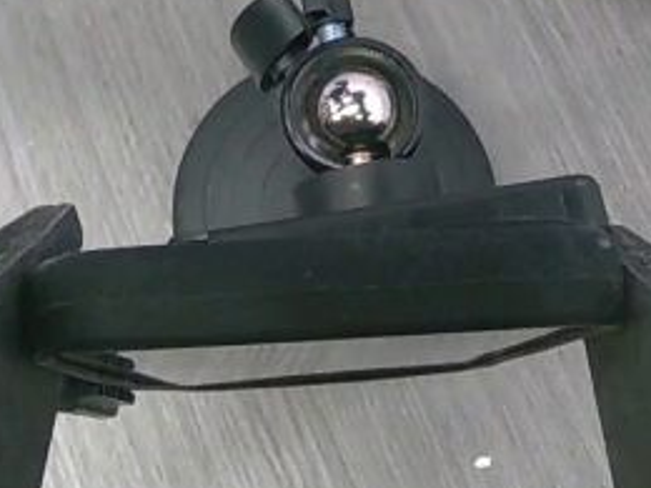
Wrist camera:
The point at (x=386, y=101) vs the point at (x=156, y=193): is the first one nearer the camera?
Yes
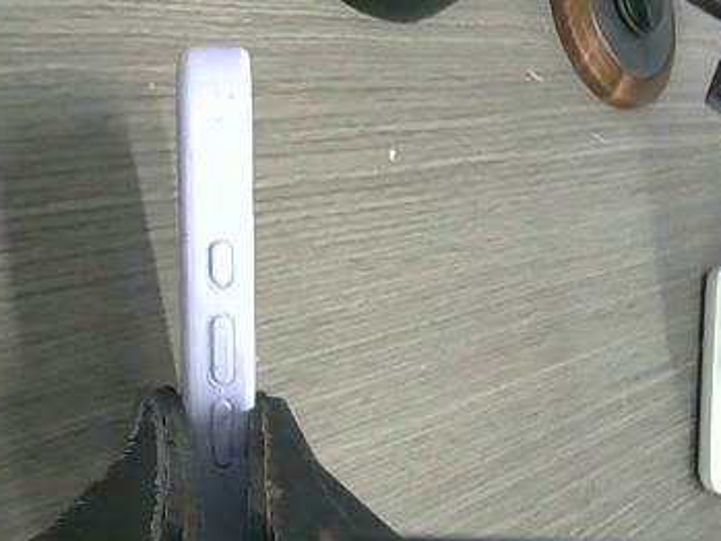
The point at (x=643, y=248) vs the point at (x=465, y=414): is the first one nearer the camera?
No
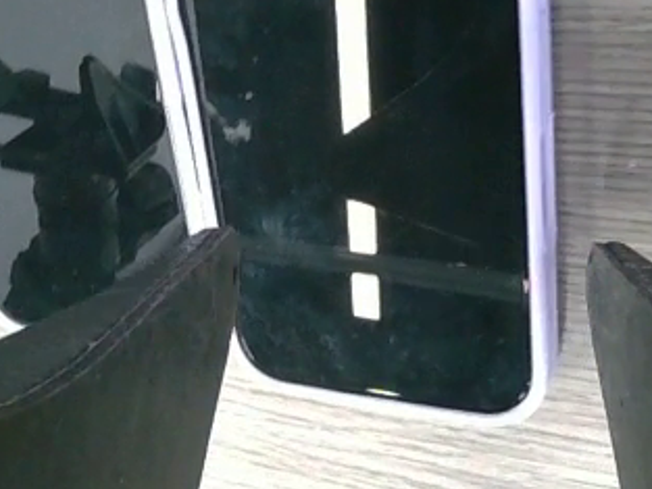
The point at (x=361, y=404) vs the point at (x=607, y=232): is the first one nearer the camera?
No
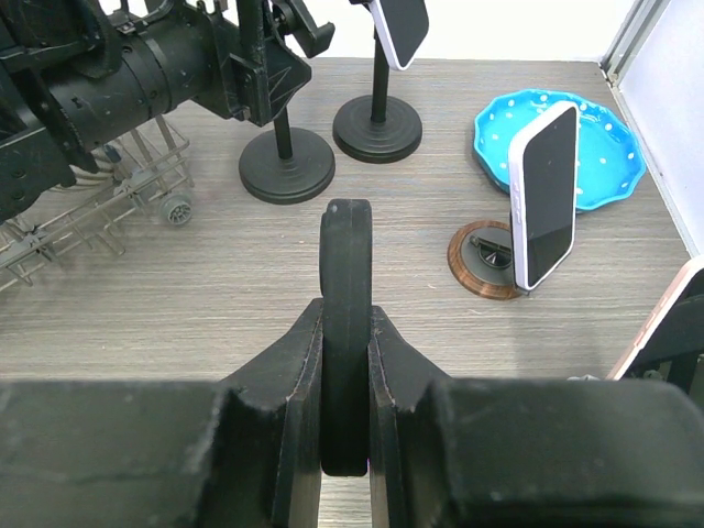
The point at (x=576, y=42) vs the point at (x=237, y=125): is the first one nearer the camera?
No
